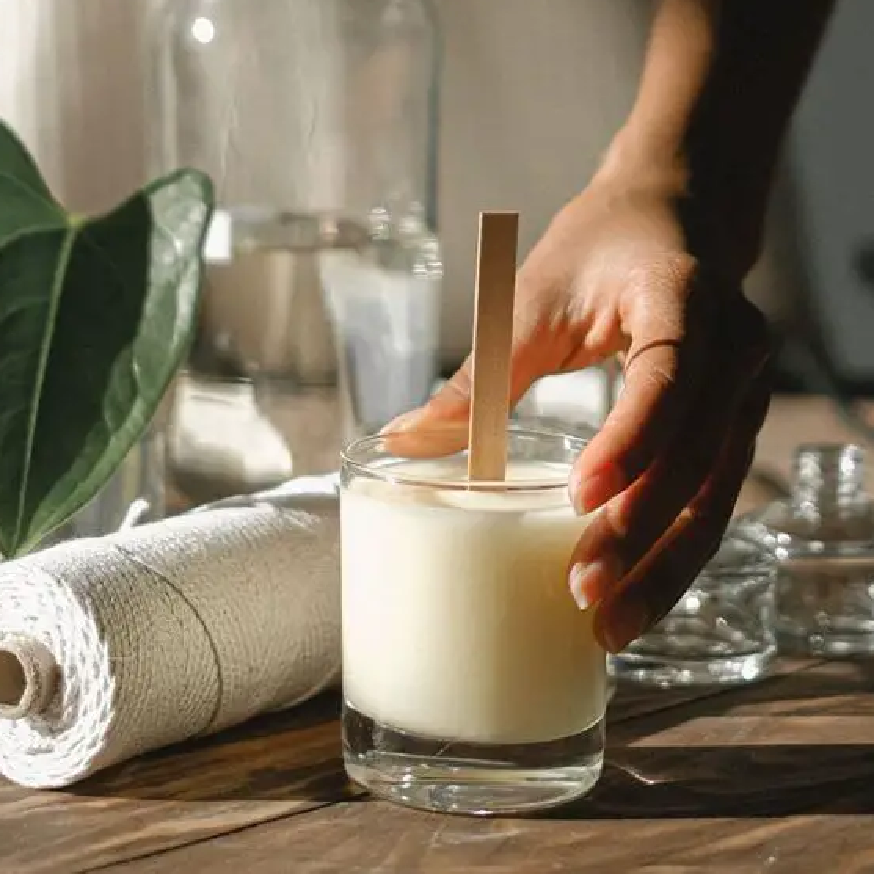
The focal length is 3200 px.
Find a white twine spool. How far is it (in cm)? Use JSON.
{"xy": [145, 636], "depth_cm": 94.1}
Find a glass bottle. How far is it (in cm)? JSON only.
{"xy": [841, 559], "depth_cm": 109.6}
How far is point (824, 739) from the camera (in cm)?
99.5
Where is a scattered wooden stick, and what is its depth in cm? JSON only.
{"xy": [491, 345], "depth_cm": 91.9}
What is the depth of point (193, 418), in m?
1.236
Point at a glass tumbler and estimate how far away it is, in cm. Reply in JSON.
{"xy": [468, 628], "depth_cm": 91.7}
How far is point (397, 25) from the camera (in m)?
1.331
